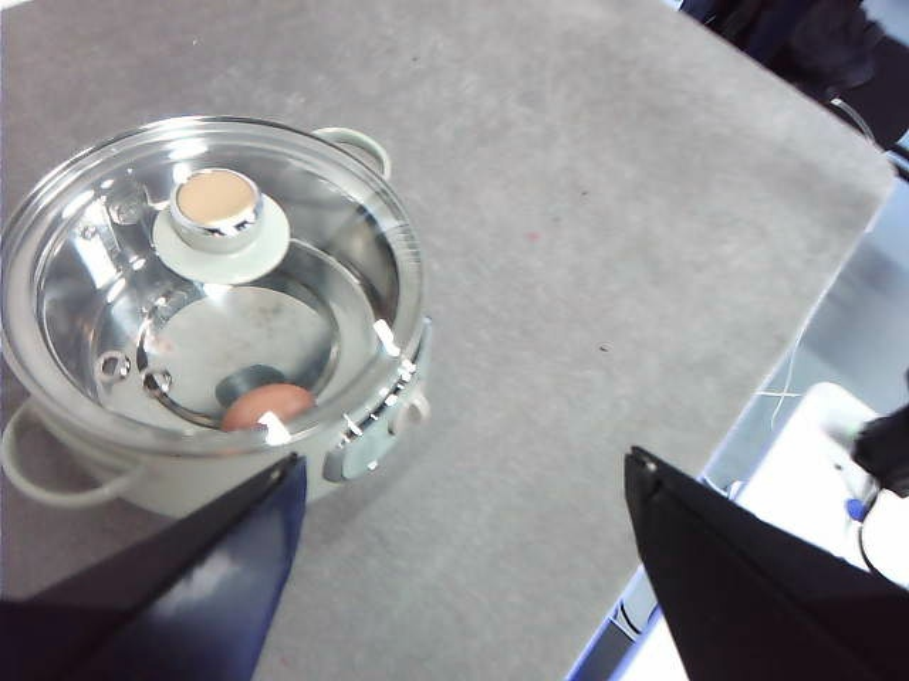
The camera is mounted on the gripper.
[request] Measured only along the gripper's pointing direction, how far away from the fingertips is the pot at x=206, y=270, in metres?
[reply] 0.220 m
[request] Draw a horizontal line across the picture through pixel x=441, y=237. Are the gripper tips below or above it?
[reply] below
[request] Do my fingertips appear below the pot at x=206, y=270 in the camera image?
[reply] yes
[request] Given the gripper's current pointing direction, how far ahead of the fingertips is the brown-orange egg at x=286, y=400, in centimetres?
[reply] 24.4 cm
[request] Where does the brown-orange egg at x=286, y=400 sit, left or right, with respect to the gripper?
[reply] left
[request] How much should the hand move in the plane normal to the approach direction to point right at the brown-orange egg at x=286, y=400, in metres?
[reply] left: 0.110 m and down: 0.102 m
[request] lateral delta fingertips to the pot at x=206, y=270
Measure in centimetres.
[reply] left: 13.7 cm
